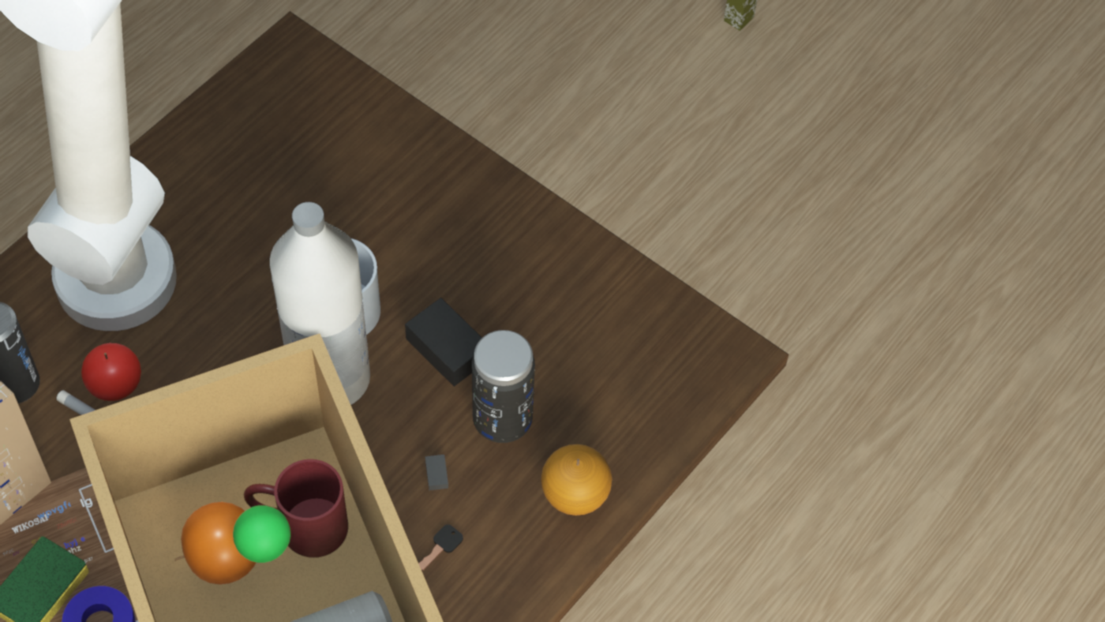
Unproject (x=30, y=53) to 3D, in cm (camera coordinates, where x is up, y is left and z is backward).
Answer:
(43.9, 89.0, -329.3)

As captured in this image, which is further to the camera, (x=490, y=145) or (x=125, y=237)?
(x=490, y=145)

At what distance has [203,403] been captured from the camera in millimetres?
1951

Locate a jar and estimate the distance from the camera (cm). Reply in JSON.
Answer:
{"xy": [503, 386], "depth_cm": 198.8}

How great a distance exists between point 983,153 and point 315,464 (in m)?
1.646

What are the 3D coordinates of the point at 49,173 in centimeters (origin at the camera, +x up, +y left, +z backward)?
(22.5, 82.4, -316.3)

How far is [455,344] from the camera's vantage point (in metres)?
2.116

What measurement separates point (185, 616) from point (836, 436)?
4.170 feet

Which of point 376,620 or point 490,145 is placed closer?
point 376,620

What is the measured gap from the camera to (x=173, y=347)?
2.143 metres

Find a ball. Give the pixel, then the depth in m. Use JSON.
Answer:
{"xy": [261, 533], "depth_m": 1.895}

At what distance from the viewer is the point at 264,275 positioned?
2.196m

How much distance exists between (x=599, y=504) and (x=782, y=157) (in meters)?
1.330

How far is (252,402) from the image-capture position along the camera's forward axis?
1.989m

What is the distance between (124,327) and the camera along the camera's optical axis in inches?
84.43

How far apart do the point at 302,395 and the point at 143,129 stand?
4.354ft

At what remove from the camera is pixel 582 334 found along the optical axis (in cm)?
216.7

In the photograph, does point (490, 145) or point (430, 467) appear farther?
point (490, 145)

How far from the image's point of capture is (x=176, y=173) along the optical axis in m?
2.268
